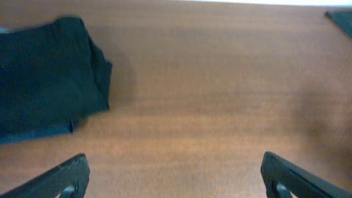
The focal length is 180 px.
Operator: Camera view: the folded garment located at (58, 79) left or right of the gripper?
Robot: Confirmed: left.
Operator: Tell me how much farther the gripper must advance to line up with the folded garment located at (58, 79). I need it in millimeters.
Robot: 213mm ahead.
